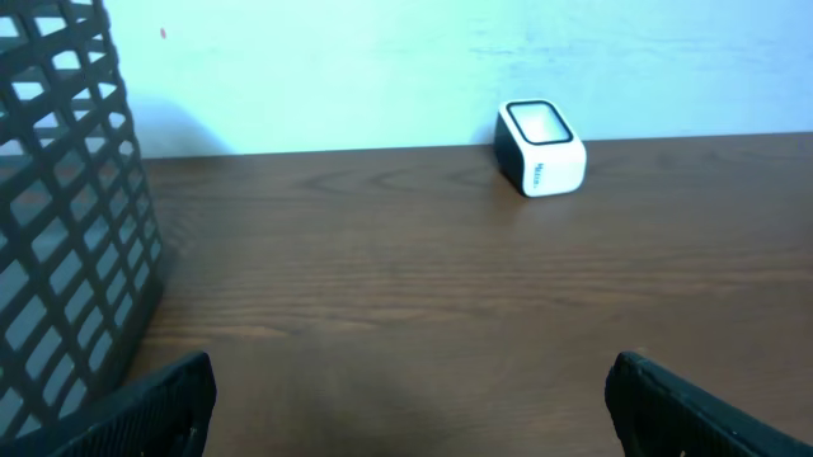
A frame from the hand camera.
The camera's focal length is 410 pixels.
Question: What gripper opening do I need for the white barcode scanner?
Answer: 4.6 inches

